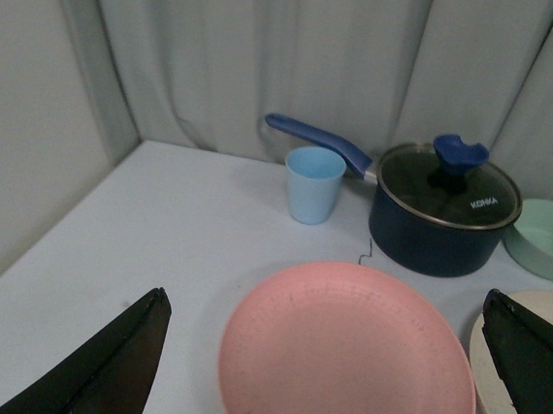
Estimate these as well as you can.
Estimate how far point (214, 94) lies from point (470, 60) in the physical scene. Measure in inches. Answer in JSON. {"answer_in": 12.9}
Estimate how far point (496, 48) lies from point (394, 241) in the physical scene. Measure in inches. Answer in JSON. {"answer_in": 9.6}
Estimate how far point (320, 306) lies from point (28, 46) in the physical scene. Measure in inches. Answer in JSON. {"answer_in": 16.7}
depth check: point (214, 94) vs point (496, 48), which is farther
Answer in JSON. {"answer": "point (214, 94)"}
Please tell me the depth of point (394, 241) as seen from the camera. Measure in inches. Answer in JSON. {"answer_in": 18.2}
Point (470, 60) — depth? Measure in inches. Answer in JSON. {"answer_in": 17.2}
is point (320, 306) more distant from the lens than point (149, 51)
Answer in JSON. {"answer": false}
